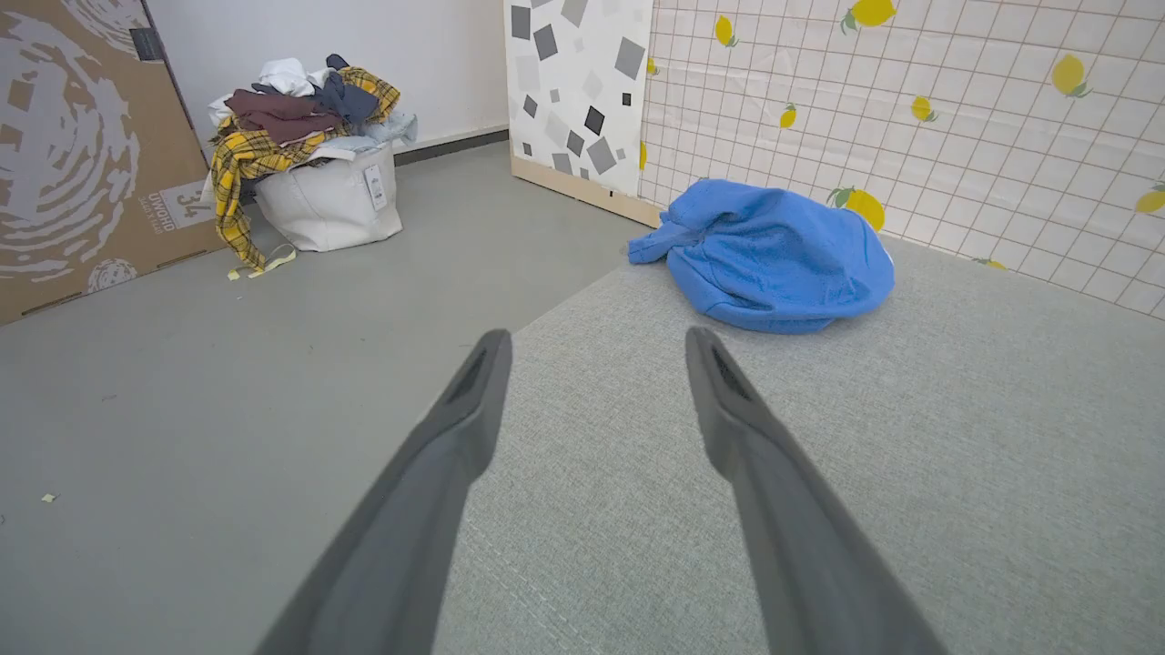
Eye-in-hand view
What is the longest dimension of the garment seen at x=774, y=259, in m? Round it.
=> 0.18 metres
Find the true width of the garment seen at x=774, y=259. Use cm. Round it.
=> 10 centimetres
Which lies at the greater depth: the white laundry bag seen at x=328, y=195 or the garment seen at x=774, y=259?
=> the white laundry bag
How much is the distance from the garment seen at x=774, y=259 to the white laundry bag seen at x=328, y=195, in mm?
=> 1144 millimetres
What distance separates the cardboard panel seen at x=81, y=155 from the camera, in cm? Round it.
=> 91 centimetres
